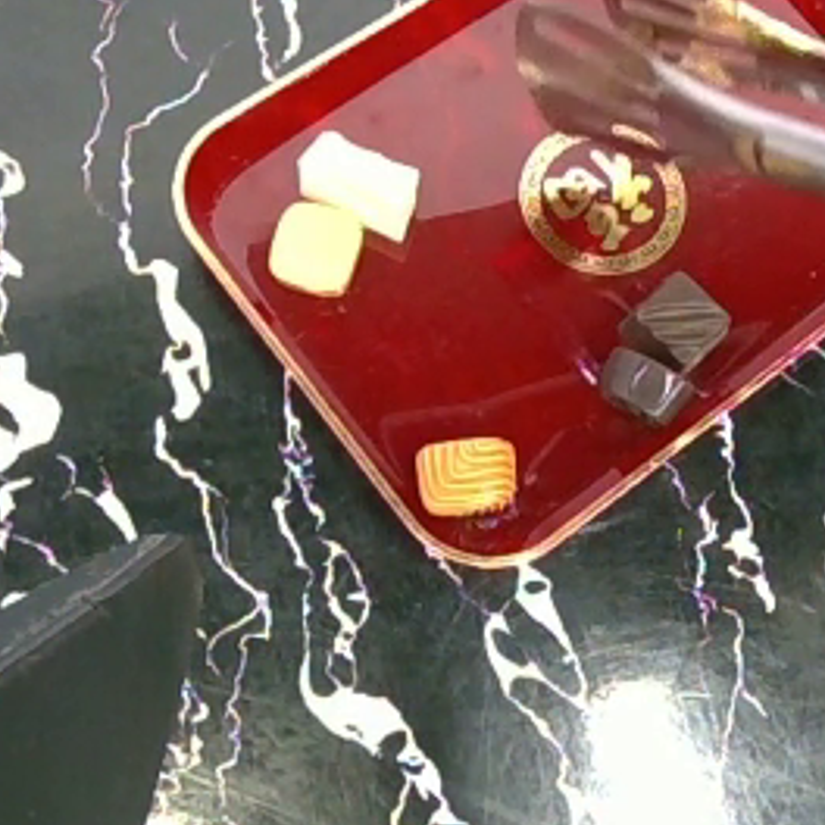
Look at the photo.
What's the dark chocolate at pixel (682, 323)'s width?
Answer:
approx. 27 mm
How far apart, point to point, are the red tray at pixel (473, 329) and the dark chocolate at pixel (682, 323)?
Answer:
approx. 66 mm
